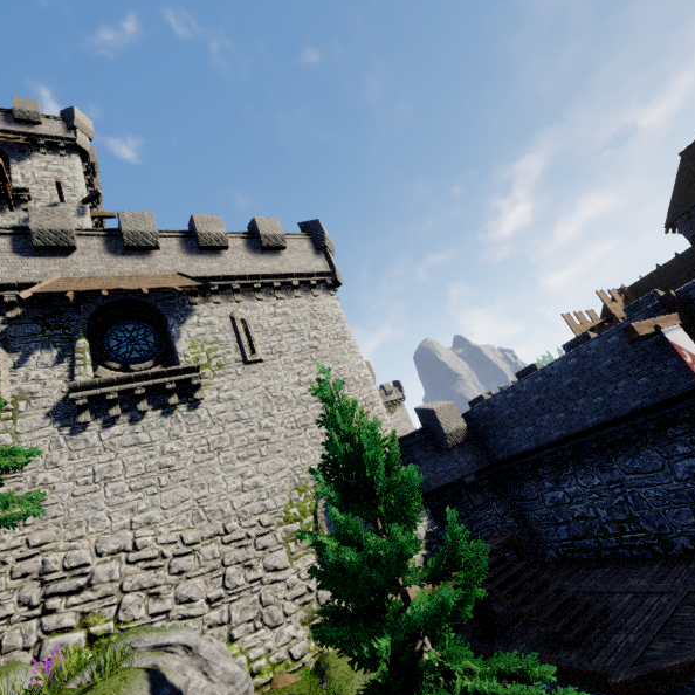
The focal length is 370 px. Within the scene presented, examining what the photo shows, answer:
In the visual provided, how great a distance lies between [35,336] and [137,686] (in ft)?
39.0

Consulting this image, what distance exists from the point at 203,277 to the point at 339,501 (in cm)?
1340

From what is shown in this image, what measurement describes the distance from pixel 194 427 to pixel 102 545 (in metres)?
4.37

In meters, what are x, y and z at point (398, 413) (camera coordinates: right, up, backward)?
(7.84, -10.26, -57.78)

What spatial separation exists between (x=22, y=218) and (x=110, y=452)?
1718cm

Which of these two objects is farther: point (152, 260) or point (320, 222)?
point (320, 222)

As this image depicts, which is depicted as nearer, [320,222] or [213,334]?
[213,334]

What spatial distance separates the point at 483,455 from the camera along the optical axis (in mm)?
16909

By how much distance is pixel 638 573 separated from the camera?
11624 millimetres

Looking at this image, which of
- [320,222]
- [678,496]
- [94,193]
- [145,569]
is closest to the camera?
[145,569]

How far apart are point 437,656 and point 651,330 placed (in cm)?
842

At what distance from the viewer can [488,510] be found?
634 inches

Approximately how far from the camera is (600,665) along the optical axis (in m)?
8.26

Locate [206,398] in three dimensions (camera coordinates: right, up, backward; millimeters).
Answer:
(-5479, -1983, -14504)

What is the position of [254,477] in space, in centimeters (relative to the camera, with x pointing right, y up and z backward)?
(-343, -481, -1373)

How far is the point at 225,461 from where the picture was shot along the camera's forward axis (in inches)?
536

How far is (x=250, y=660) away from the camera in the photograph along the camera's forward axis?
409 inches

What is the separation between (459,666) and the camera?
5.43 meters

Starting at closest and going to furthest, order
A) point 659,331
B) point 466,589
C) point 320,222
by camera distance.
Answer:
1. point 466,589
2. point 659,331
3. point 320,222

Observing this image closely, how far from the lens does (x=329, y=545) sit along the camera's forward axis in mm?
5951

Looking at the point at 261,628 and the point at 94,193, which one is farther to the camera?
the point at 94,193

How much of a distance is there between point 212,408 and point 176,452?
79.0 inches

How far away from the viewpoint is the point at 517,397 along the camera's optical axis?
50.2 feet
